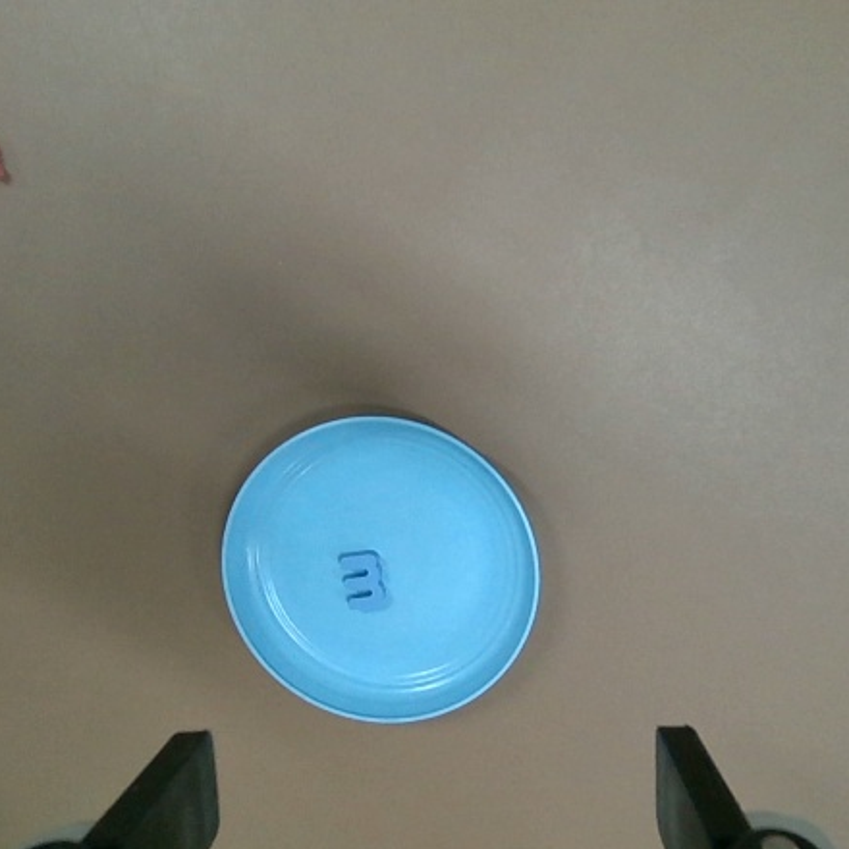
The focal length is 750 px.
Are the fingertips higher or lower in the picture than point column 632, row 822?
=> higher
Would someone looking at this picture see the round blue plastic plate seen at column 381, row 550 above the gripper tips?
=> yes
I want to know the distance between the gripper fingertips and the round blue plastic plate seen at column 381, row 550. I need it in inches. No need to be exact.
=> 12 inches
